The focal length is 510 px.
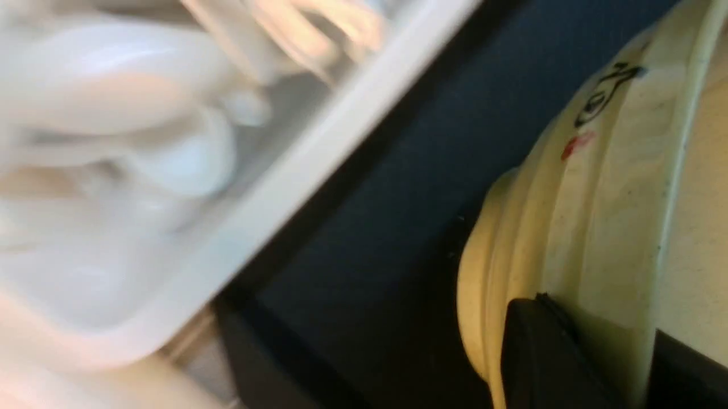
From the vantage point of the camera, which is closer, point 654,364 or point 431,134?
point 654,364

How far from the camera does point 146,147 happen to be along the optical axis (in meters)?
0.207

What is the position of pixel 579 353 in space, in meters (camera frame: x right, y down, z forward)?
(0.038, 0.026, 0.093)

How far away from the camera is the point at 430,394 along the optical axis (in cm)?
28.2

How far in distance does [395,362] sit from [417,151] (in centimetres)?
11.6

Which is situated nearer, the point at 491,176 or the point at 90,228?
the point at 90,228

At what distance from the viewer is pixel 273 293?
0.271 meters

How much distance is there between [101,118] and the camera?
0.199 m

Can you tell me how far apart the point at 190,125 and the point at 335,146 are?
0.215 feet

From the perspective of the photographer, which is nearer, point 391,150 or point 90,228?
point 90,228

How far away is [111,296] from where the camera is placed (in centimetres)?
17.4

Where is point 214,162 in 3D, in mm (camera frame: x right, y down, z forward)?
(-61, -19, 205)

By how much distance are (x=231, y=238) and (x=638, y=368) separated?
13.1 centimetres

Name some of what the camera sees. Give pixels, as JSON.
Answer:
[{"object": "olive-yellow bowl", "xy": [613, 170]}]

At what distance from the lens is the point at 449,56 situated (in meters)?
0.284

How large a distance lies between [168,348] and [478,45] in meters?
0.231

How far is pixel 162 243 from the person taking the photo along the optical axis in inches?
7.63

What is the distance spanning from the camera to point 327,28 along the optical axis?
7.75 inches
